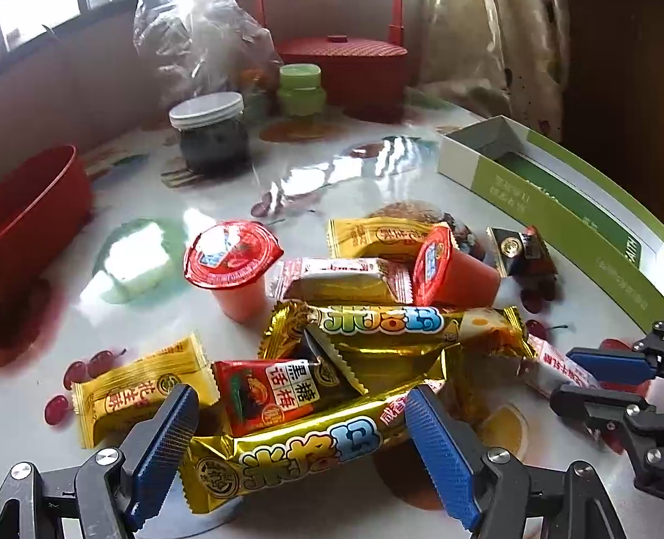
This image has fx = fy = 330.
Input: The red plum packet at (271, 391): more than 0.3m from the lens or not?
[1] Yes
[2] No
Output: 2
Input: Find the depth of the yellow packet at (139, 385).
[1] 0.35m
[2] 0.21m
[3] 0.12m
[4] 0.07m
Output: 3
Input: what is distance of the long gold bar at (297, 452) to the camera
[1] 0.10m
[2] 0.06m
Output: 1
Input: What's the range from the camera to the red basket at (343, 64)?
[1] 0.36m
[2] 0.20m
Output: 1
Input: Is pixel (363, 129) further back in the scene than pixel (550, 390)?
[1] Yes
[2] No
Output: 1
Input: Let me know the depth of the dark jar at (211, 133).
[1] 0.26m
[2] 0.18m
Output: 1
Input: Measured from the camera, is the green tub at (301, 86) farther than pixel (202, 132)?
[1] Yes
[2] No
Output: 1
